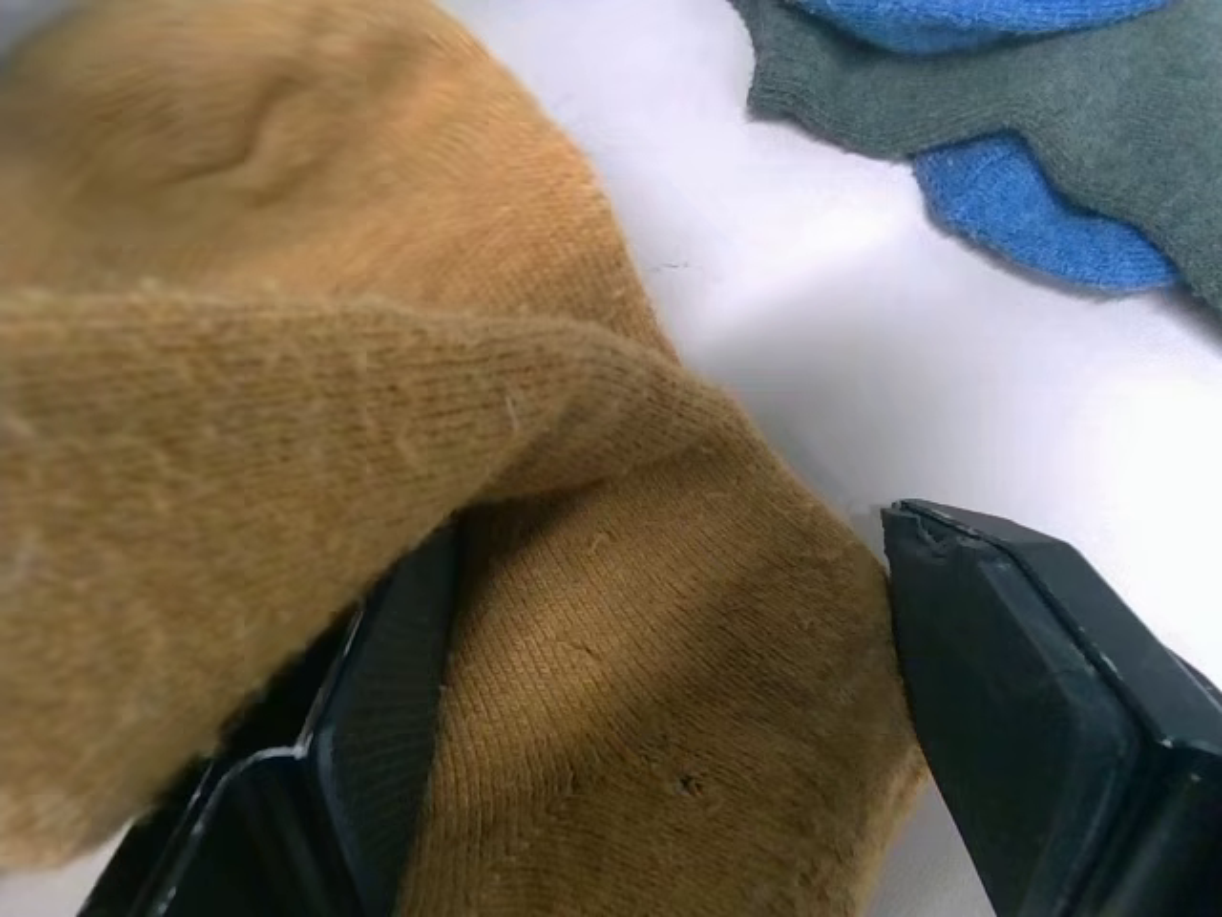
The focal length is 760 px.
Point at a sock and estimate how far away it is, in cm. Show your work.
Position in the image: (986, 190)
Edge pixels: (922, 153), (1175, 279)
Span in the image = √((1175 − 922)² + (279 − 153)²) = 283 px
Actual span ≈ 4.5 cm
Depth = focal length × actual span / span in the image = 760 × 4.5 / 283 = 12.1 cm
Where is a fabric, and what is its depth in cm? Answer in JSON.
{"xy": [684, 635], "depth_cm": 8.9}
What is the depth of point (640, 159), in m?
0.138
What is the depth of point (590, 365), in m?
0.075
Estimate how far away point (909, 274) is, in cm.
13.0
